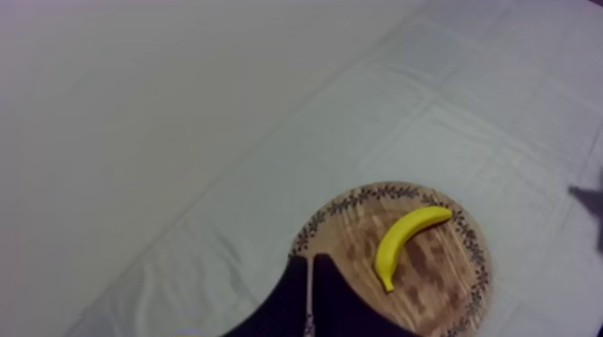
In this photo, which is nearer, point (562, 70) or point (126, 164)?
point (126, 164)

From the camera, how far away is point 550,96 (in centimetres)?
58.2

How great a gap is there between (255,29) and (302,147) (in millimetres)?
258

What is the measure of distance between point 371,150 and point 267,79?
0.791 ft

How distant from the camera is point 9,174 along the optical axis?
0.385 meters

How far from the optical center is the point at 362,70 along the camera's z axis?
0.775 metres

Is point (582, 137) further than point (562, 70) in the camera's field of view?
No

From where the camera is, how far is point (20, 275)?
433 millimetres

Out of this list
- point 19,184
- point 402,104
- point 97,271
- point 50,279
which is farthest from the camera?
point 402,104

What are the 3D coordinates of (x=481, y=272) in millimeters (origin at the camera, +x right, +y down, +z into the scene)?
(272, 151, 457)

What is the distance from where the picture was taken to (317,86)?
741 millimetres

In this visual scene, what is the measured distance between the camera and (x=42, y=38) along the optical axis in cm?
35.5

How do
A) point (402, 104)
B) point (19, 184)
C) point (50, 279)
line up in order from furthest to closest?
point (402, 104), point (50, 279), point (19, 184)

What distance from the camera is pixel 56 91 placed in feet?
1.321

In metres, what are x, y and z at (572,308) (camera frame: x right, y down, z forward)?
(0.415, 0.209, 0.379)

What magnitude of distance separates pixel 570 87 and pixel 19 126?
102.8cm

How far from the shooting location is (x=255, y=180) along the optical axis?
0.702 m

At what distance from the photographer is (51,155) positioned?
1.392ft

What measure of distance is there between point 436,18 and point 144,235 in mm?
868

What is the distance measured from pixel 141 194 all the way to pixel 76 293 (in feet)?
0.806

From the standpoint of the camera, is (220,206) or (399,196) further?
(220,206)

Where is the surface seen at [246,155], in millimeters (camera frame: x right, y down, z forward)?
(-113, -34, 711)

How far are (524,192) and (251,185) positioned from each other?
52.0cm
